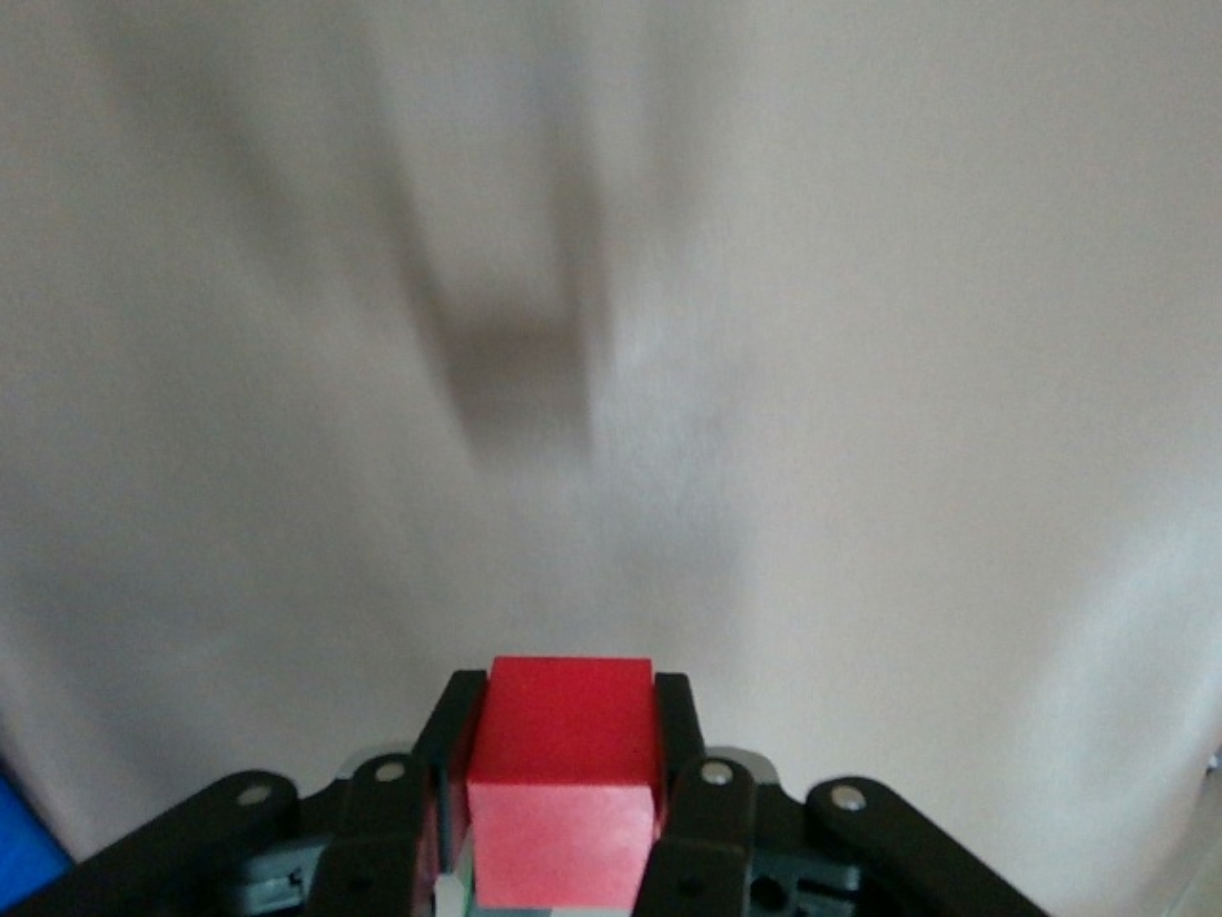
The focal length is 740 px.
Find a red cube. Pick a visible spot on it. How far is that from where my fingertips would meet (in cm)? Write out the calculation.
Where the fingertips would meet: at (570, 746), depth ≈ 16.4 cm
Red cube: at (566, 763), depth ≈ 12.6 cm
Forward = object depth - fingertip depth = 12.6 - 16.4 = -3.8 cm
Right of the fingertips ≈ 0.2 cm
Down from the fingertips ≈ -1.2 cm
Straight-line distance = √(forward² + right² + down²) = √((-3.8)² + 0.2² + (-1.2)²) = 4.0 cm
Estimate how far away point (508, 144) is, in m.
0.170
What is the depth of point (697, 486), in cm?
22.5
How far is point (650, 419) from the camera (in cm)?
21.1
